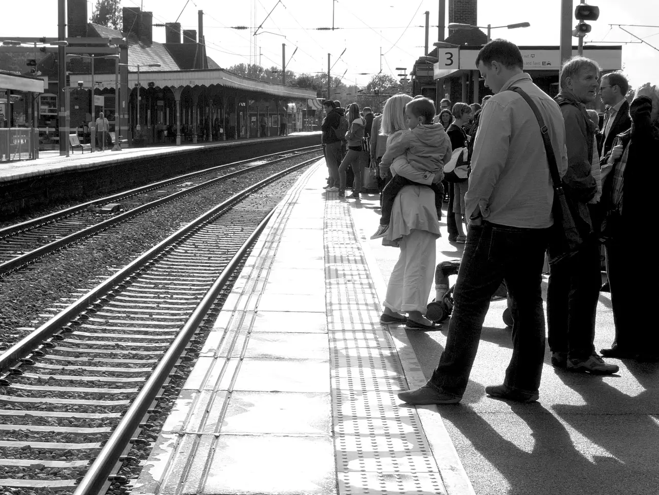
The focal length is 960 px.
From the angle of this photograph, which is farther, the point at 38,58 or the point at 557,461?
the point at 38,58

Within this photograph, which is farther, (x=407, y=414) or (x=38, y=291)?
(x=38, y=291)

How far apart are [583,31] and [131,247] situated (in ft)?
31.0

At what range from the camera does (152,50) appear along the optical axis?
68.5m

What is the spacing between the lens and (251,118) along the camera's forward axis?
7481 cm

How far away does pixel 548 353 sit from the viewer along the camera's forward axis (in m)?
6.56

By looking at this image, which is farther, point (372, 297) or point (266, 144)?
point (266, 144)

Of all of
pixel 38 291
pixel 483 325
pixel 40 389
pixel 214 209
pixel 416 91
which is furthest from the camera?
pixel 416 91

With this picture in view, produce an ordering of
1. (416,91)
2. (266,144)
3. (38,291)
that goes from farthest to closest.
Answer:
(266,144)
(416,91)
(38,291)

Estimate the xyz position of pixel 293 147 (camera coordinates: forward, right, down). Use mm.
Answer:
(64786, -2414, -6757)

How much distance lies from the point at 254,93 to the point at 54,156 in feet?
98.8

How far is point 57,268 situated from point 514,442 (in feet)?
24.7

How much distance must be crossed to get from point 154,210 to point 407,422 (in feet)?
47.7

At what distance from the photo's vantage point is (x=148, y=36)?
70926 millimetres

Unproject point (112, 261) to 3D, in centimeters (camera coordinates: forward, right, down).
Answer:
(1199, -271, 17)

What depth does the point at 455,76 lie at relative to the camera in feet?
114

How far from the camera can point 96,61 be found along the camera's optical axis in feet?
192

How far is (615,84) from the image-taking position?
6.52 m

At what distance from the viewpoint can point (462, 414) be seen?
519 cm

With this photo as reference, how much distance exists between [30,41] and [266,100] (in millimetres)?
38433

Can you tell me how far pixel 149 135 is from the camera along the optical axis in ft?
159

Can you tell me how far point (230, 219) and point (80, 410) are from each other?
11767 mm

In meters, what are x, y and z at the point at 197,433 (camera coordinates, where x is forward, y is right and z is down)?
(4.73, -0.65, 0.91)
